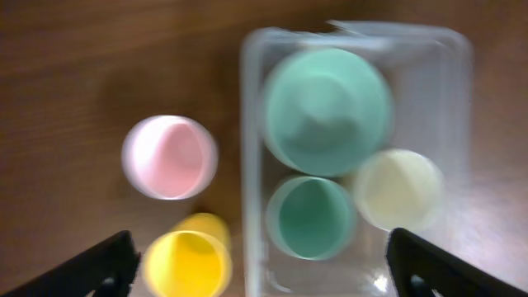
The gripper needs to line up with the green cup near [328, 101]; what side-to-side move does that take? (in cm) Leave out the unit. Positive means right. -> +7.1
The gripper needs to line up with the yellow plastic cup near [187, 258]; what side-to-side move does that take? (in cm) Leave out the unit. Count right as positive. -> -9.3
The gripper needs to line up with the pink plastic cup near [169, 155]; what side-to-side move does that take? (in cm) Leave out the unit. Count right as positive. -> -10.0
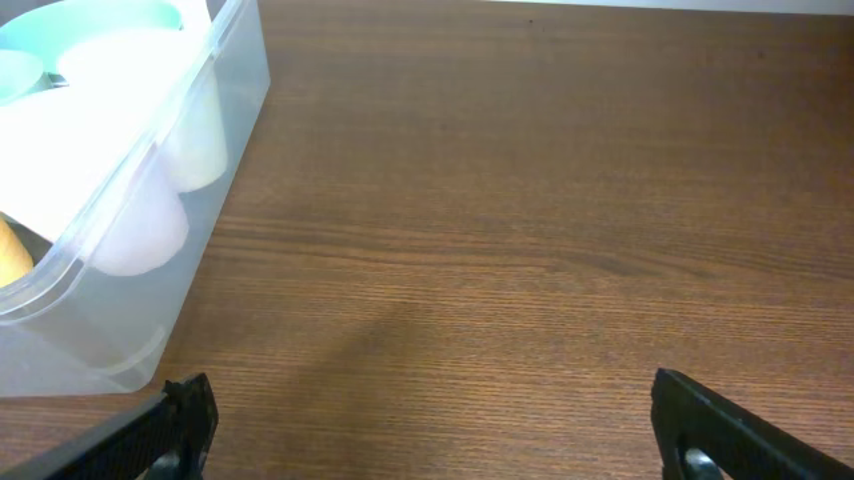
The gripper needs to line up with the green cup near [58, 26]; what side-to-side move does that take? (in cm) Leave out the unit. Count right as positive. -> -27.4
